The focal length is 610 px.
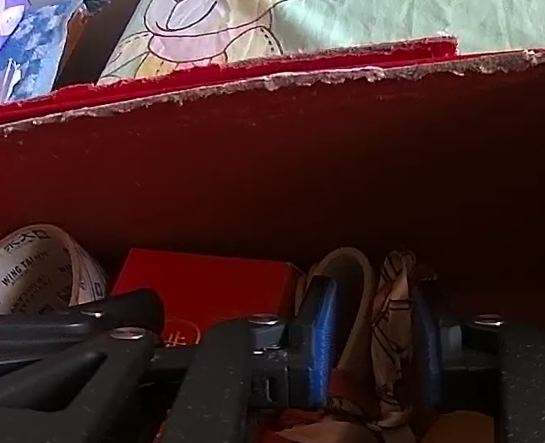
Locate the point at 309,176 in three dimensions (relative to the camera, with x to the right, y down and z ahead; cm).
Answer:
(1.2, -1.4, 20.1)

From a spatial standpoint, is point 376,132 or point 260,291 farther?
point 260,291

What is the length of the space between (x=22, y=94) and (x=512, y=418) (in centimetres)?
53.1

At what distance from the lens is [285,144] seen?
0.19 meters

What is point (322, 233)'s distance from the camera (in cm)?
22.7

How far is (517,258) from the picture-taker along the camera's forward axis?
217 millimetres

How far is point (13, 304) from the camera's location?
30.6cm

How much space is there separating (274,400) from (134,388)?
0.075 ft

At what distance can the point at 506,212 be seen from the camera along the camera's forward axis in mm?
194

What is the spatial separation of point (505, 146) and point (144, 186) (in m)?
0.13

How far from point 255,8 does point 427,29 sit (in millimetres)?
134

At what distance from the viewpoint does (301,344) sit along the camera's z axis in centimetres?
10.1

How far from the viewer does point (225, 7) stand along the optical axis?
0.45 metres

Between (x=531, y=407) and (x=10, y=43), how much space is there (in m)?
0.63

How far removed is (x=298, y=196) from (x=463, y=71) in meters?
0.08

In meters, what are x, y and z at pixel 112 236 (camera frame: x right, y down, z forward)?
(-0.071, 0.008, 0.272)

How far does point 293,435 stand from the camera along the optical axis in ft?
0.63

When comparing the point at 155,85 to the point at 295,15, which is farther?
the point at 295,15

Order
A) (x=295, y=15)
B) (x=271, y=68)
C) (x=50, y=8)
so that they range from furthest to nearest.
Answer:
(x=50, y=8) → (x=295, y=15) → (x=271, y=68)

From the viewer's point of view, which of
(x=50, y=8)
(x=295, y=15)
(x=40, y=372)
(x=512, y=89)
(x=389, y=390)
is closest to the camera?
(x=40, y=372)

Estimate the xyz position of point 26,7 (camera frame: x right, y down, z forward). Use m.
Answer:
(-0.275, -0.220, 0.611)

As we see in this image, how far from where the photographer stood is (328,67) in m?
0.17

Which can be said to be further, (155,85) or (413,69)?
(155,85)
